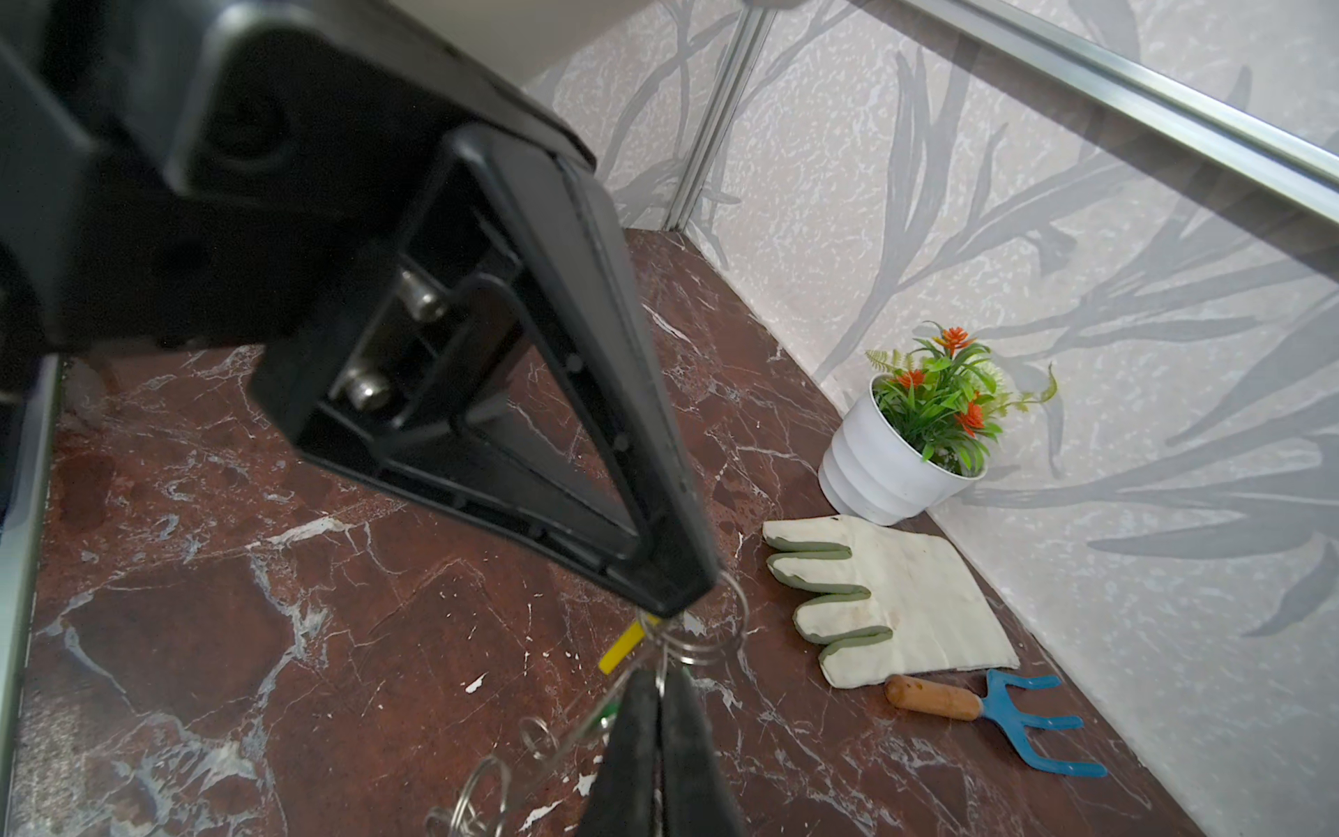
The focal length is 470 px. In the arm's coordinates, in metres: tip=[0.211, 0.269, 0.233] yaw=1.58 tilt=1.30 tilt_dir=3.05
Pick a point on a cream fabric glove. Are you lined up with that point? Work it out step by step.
Cream fabric glove: at (904, 617)
Going straight down, the gripper lands: below the picture
Offset right in the picture ≈ 0.328 m
Offset up in the picture ≈ 0.162 m
Picture right, in the arm's axes = (cos(yaw), sin(yaw)) = (cos(1.58), sin(1.58)) = (-0.009, 1.000)
Picture up, in the arm's axes = (-sin(yaw), cos(yaw)) = (-1.000, -0.009)
Move = offset right * picture right + offset up * picture up = 0.328 * (-0.009, 1.000) + 0.162 * (-1.000, -0.009) = (-0.165, 0.327) m
Target = tip + move = (0.211, 0.269) + (-0.165, 0.327) = (0.046, 0.596) m
Length of the move = sqrt((-0.165)^2 + 0.327^2) = 0.366 m
Lined up (within 0.02 m)? 0.366 >= 0.02, so no
